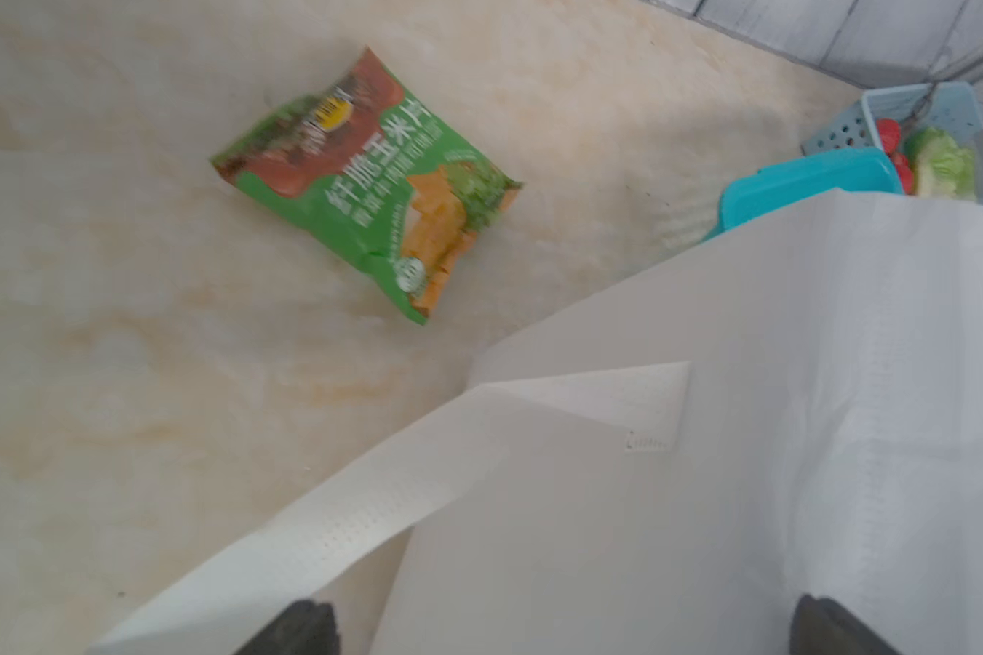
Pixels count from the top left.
**Question:** Align with the snack packet: left or right? Use a full sentence.
**Answer:** Measured against the claw, the snack packet lies left.

**Question:** how far till the fingertips are even with the snack packet
Use a full sentence.
**Answer:** The approach depth from the fingertips to the snack packet is about 247 mm.

**Question:** From the end effector's own viewpoint, up or down to point at the snack packet? Use a full sentence.
**Answer:** Seen from the hand camera, aiming at the snack packet calls for a shift up.

